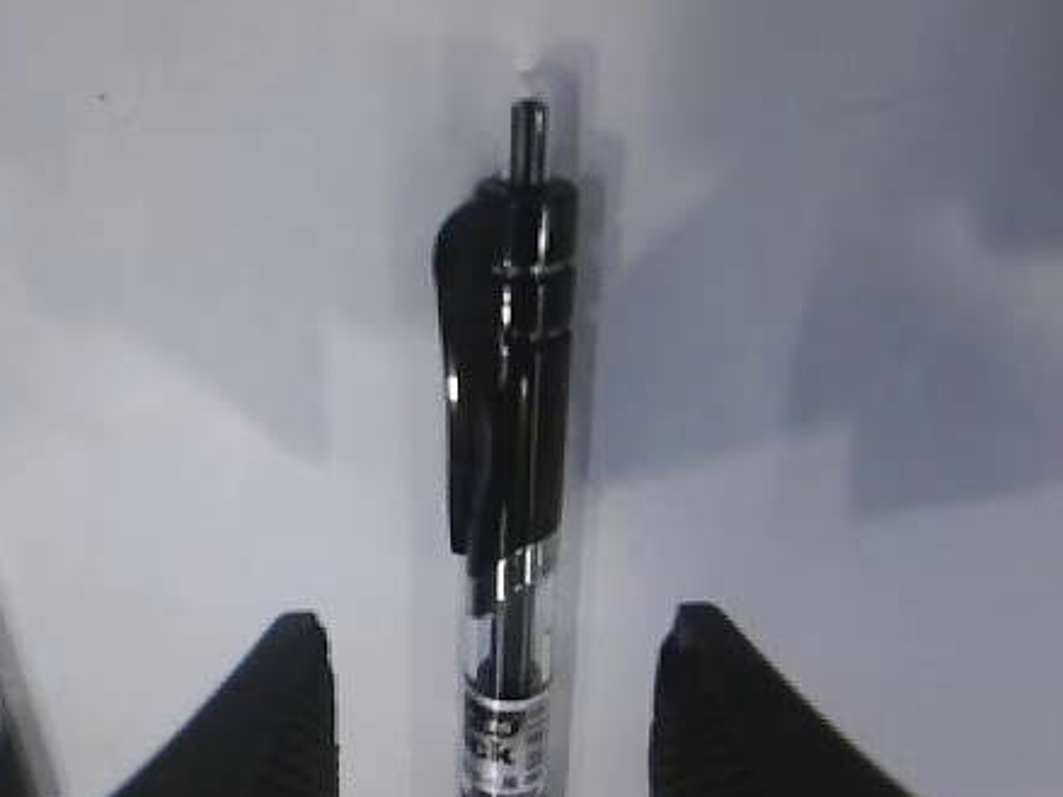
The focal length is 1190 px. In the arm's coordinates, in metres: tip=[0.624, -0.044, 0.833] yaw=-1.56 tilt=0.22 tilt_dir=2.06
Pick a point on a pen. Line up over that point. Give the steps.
Pen: at (504, 272)
Going straight down, the gripper lands at: (519, 513)
Offset right in the image ~ -0.003 m
Offset up in the image ~ 0.029 m
Image right, in the arm's axes = (cos(yaw), sin(yaw)) = (cos(-1.56), sin(-1.56)) = (0.011, -1.000)
Image up, in the arm's axes = (-sin(yaw), cos(yaw)) = (1.000, 0.011)
Move = offset right * image right + offset up * image up = -0.003 * (0.011, -1.000) + 0.029 * (1.000, 0.011) = (0.029, 0.003) m
New position = tip + move = (0.624, -0.044) + (0.029, 0.003) = (0.653, -0.041) m
Distance to move = sqrt(0.029**2 + 0.003**2) = 0.029 m
Lined up before moving (within 0.02 m)? 0.029 >= 0.02, so no
